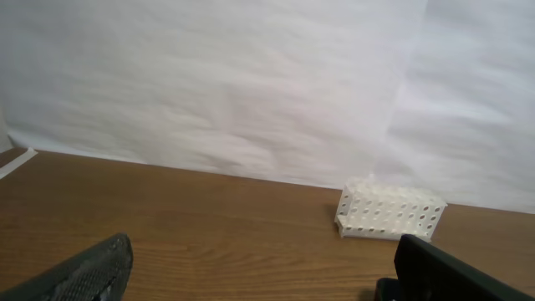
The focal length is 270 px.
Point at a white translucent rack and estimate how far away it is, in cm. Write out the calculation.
Position in the image: (383, 211)
Endpoints: (339, 205), (437, 221)
Span in the image = √((437 − 339)² + (221 − 205)²) = 99 px
Actual span ≈ 18.5 cm
Depth = focal length × actual span ÷ span in the image = 270 × 18.5 ÷ 99 = 50.5 cm
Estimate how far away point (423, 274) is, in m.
0.080
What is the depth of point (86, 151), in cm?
65.8
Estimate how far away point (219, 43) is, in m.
0.552
